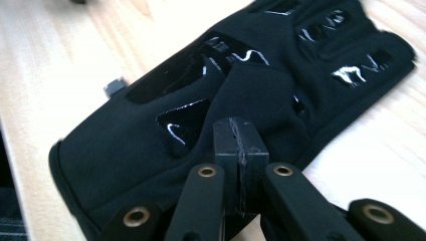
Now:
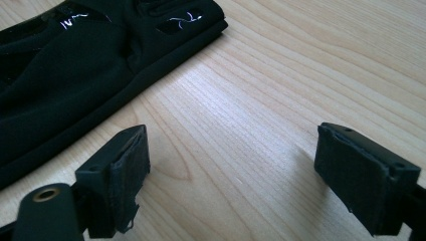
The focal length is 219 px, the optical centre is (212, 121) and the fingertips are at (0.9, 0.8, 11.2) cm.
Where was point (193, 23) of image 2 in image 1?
[379, 74]
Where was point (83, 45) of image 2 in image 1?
[250, 97]
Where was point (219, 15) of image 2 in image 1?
[409, 57]
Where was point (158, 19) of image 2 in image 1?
[332, 65]
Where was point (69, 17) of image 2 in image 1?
[225, 56]
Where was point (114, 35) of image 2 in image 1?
[283, 87]
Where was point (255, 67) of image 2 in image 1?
out of view
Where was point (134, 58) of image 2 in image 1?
[306, 115]
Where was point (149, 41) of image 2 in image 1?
[326, 95]
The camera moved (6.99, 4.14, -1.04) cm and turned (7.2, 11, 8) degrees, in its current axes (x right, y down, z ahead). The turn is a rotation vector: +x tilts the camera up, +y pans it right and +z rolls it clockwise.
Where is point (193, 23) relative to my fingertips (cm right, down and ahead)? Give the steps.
Match in image 1: (379, 74)
Lens distortion: small
Without the rotation = (379, 74) rotated by (-7.2, -11, -8) degrees = (313, 89)
Parallax in x = 313 − 193 = 120 px
Pixels from centre = 313 − 212 = 101 px
Depth = (focal length × move right − pixels from centre × move ahead) ÷ parallax = (219 × 6.99 − 101 × (-1.04)) ÷ 120 = (1530.81 − (-105.04)) ÷ 120 = 1635.85 ÷ 120 = 13.6 cm
Right of the camera = (x − centre x) × depth ÷ focal length = (193 − 212) × 13.6 ÷ 219 = -1.2 cm
Down from the camera = (y − centre y) × depth ÷ focal length = (23 − 121) × 13.6 ÷ 219 = -6.1 cm
From the fingertips = (right, down, depth) − fingertips = (-1.2, -6.1, 13.6) − (0.9, 0.8, 11.2) = (-2.1, -6.9, 2.4) cm
Between the fingers? no
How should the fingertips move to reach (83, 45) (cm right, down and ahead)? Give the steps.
Match in image 1: (250, 97)
Lens distortion: small
Without the rotation = (250, 97) rotated by (-7.2, -11, -8) degrees = (206, 123)
Parallax in x = 206 − 83 = 123 px
Pixels from centre = 206 − 212 = -6 px
Depth = (focal length × move right − pixels from centre × move ahead) ÷ parallax = (219 × 6.99 − (-6) × (-1.04)) ÷ 123 = (1530.81 − 6.24) ÷ 123 = 1524.57 ÷ 123 = 12.4 cm
Right of the camera = (x − centre x) × depth ÷ focal length = (83 − 212) × 12.4 ÷ 219 = -7.3 cm
Down from the camera = (y − centre y) × depth ÷ focal length = (45 − 121) × 12.4 ÷ 219 = -4.3 cm
From the fingertips = (right, down, depth) − fingertips = (-7.3, -4.3, 12.4) − (0.9, 0.8, 11.2) = (-8.2, -5.1, 1.2) cm
Between the fingers? no
